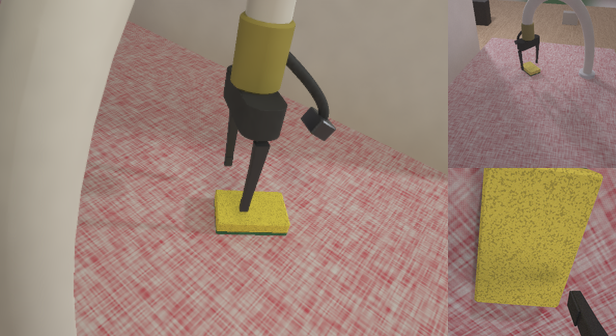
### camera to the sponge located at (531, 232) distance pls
approx. 136 millimeters

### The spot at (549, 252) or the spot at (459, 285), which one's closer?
the spot at (549, 252)

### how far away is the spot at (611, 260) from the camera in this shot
approx. 190 millimeters

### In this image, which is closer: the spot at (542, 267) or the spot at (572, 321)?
the spot at (542, 267)

